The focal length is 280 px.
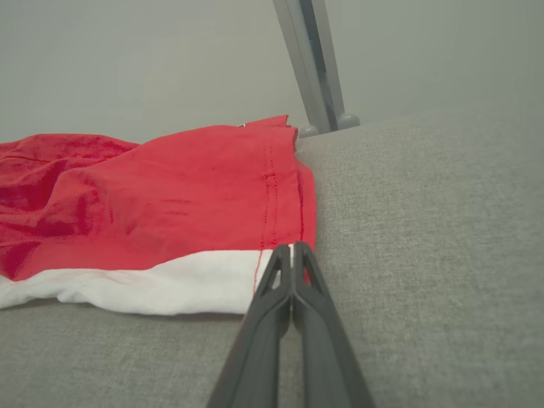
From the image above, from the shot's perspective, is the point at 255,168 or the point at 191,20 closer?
the point at 255,168

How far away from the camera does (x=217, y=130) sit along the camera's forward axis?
198 millimetres

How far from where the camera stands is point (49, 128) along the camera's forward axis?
63.3 cm

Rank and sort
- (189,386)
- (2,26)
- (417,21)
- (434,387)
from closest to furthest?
(434,387) → (189,386) → (417,21) → (2,26)

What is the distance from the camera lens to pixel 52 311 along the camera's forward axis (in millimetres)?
160

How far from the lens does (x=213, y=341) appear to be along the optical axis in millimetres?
109

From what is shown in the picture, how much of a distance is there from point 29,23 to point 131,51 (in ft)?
0.58

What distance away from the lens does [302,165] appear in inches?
6.50

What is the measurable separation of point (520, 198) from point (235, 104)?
0.48 m

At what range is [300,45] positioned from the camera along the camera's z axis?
451 millimetres

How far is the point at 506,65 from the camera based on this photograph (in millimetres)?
411

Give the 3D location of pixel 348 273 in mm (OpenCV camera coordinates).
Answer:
(31, 29, 111)

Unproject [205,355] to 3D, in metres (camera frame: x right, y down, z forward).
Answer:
(-0.026, 0.059, 0.105)

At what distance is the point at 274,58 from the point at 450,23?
26.1cm

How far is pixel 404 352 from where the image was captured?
82 mm

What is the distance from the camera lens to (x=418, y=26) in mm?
406

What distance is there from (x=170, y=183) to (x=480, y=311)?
6.83 inches

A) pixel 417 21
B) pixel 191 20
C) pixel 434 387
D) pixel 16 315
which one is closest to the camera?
pixel 434 387

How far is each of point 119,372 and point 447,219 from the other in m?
0.15

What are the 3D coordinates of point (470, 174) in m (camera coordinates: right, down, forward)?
(0.098, -0.015, 0.132)

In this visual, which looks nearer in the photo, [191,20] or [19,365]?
[19,365]

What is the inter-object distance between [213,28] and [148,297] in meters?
0.45

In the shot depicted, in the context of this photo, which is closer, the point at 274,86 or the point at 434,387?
the point at 434,387
